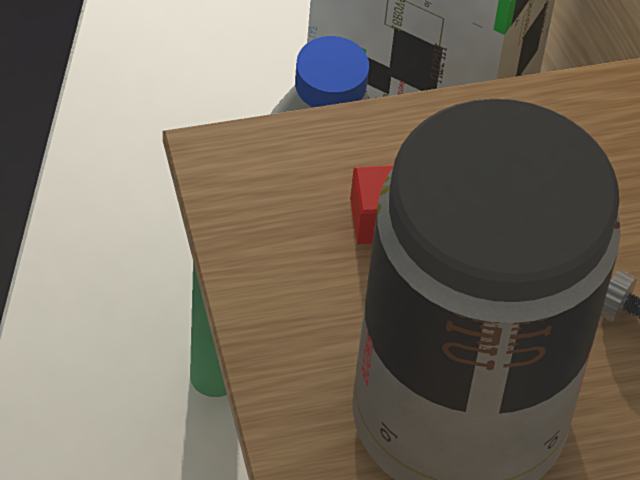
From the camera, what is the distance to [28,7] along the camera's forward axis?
2.40 meters

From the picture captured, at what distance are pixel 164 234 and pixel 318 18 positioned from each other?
125 millimetres

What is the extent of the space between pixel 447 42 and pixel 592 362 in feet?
0.67

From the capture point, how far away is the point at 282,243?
933 millimetres

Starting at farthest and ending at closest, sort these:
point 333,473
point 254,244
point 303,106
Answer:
point 303,106
point 254,244
point 333,473

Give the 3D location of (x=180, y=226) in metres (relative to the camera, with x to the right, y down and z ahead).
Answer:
(-0.065, -0.006, 1.131)

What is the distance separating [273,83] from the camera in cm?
118.4

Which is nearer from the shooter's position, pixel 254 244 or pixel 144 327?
pixel 254 244

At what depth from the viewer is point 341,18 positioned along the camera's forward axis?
3.559 ft

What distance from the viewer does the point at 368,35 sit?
1084 mm

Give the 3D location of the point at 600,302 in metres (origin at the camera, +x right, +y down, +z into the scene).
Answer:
(0.092, 0.021, 0.796)

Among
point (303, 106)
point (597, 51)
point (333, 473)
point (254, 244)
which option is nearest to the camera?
point (333, 473)

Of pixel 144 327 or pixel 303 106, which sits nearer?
pixel 303 106

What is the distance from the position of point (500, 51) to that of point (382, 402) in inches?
9.95

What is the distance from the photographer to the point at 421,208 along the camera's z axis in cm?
76.9

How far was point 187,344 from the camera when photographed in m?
1.09

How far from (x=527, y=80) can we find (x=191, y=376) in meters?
0.21

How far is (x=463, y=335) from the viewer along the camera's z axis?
779 millimetres

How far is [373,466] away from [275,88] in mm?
344

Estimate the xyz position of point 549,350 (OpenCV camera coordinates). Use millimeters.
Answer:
(75, 36, 790)

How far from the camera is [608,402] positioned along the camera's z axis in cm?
90.0

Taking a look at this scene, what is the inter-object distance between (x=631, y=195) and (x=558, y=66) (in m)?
0.19
